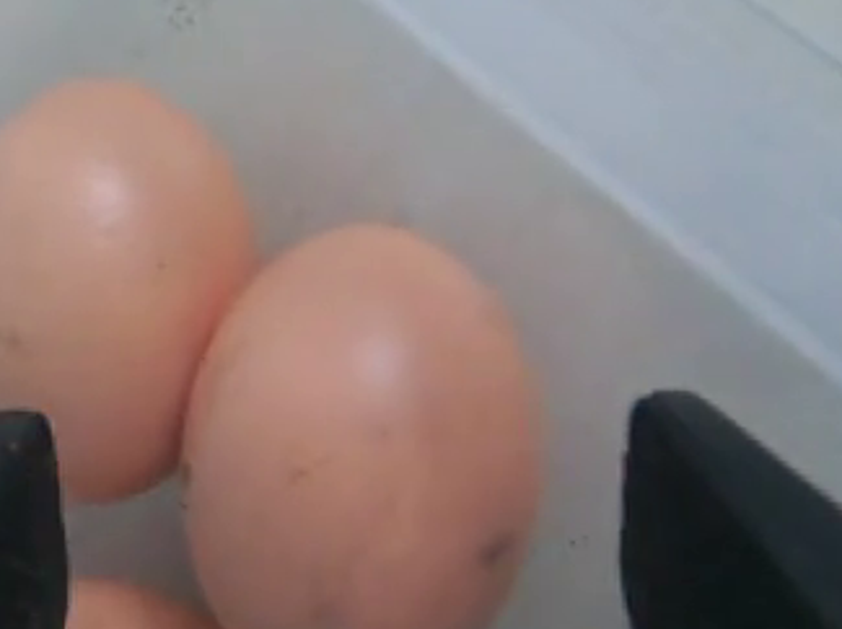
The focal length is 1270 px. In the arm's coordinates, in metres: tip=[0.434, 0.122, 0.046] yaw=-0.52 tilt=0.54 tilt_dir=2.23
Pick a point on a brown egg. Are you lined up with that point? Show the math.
Brown egg: at (364, 456)
Where the gripper would land: (383, 462)
Error right in the image ≈ -0.002 m
Error up in the image ≈ 0.000 m
Image right, in the arm's axes = (cos(yaw), sin(yaw)) = (cos(-0.52), sin(-0.52)) = (0.868, -0.497)
Image up, in the arm's axes = (-sin(yaw), cos(yaw)) = (0.497, 0.868)
Move = error right * image right + error up * image up = -0.002 * (0.868, -0.497) + 0.000 * (0.497, 0.868) = (-0.002, 0.001) m
New position = tip + move = (0.434, 0.122) + (-0.002, 0.001) = (0.432, 0.123) m
Distance to move = sqrt((-0.002)^2 + 0.001^2) = 0.002 m
Lined up (within 0.02 m)? 0.002 < 0.02, so yes
